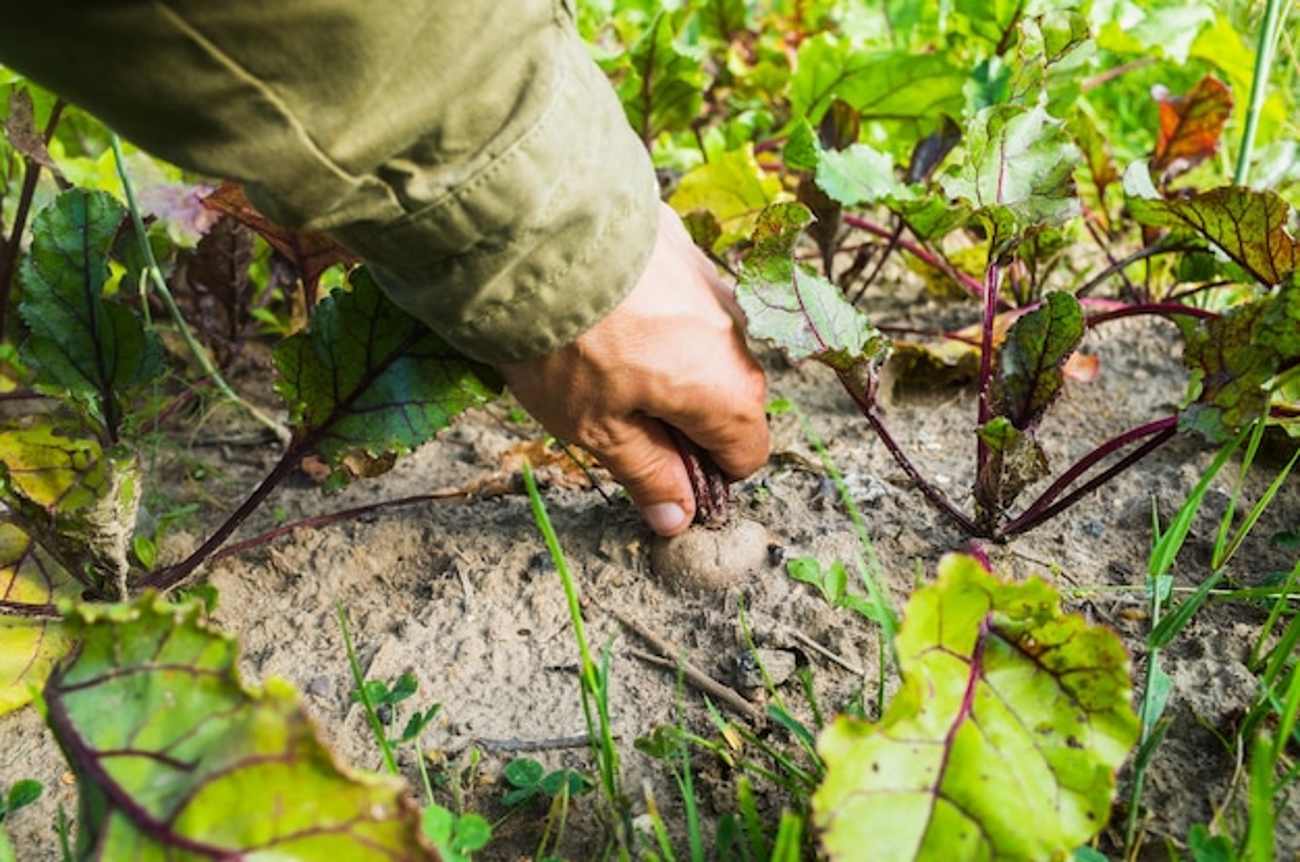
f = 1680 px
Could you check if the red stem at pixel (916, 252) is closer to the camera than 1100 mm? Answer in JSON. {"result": true}
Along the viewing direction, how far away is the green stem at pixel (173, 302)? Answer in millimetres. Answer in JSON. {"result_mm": 730}
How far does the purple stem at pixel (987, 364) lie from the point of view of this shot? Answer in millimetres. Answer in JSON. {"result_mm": 671}
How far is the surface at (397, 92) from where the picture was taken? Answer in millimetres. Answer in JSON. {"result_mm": 519}
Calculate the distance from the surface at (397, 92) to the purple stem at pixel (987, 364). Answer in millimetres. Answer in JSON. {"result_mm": 273}
